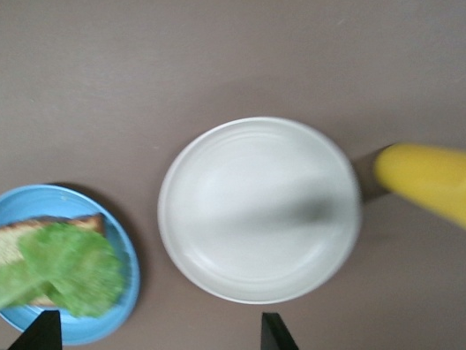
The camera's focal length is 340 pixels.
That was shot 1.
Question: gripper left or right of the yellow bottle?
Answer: Left

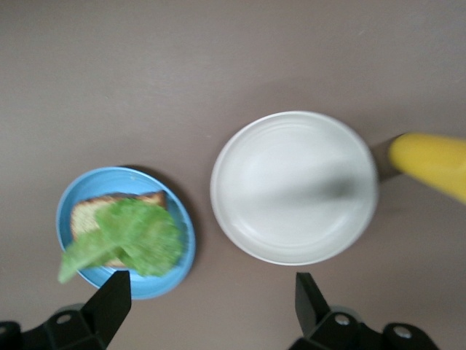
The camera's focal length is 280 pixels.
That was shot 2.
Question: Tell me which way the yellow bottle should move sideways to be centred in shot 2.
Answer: Left

